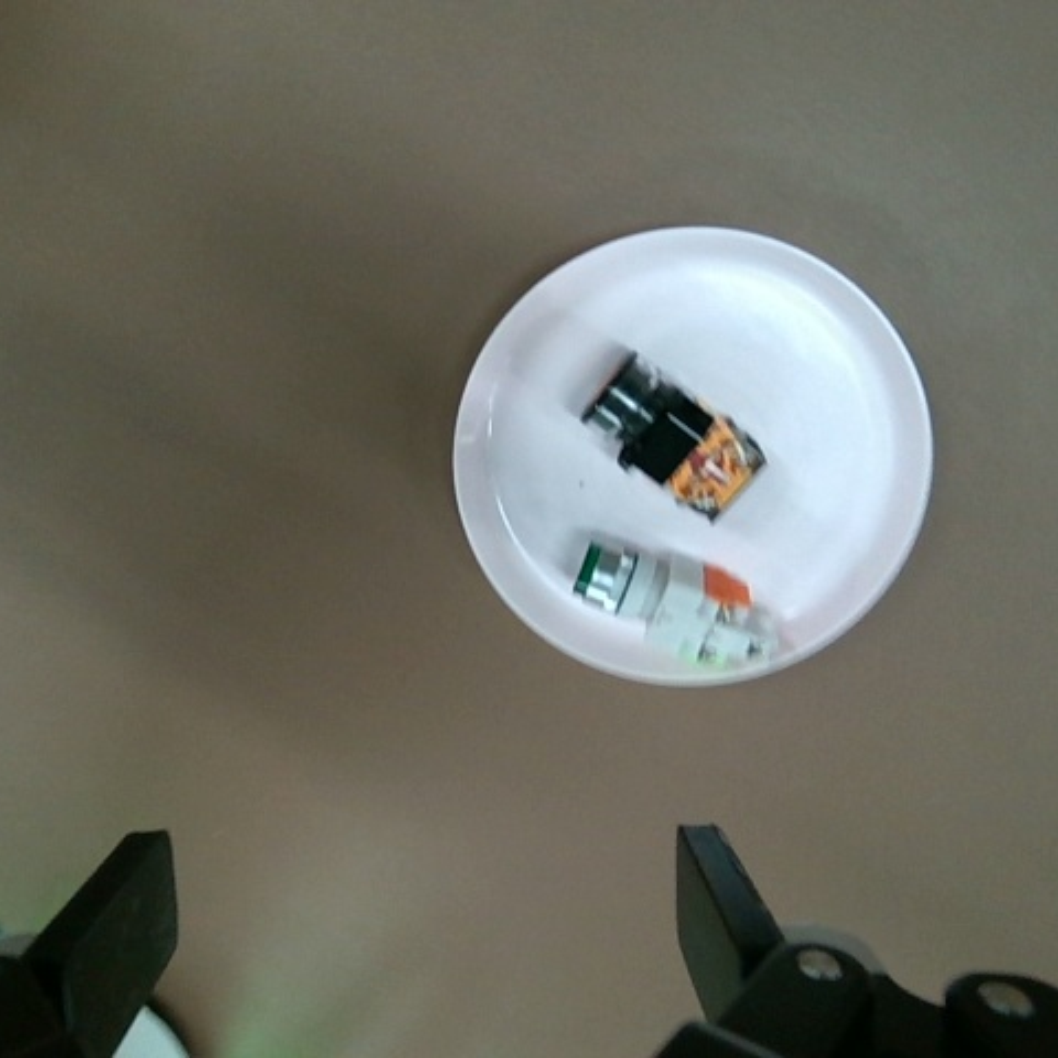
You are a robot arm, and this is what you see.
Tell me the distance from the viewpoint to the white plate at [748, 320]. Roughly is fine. about 33 centimetres
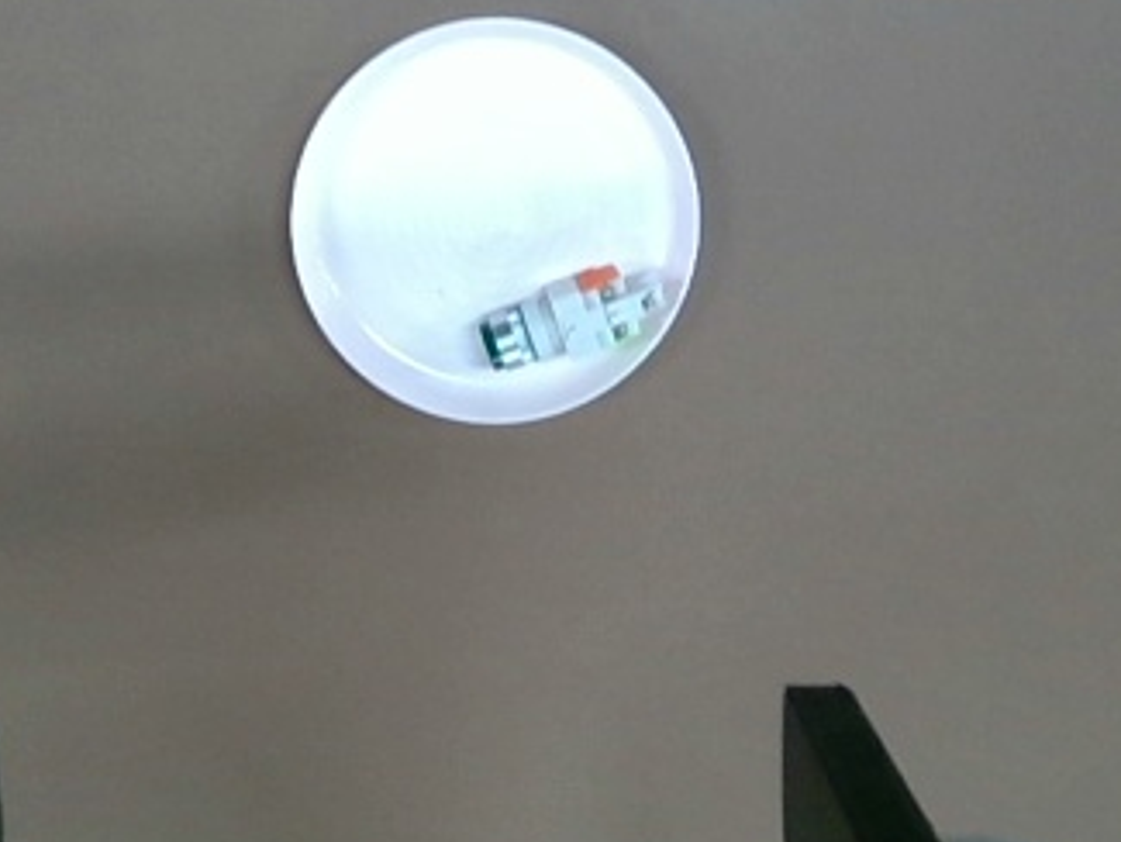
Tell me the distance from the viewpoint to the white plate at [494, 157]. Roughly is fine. about 61 centimetres
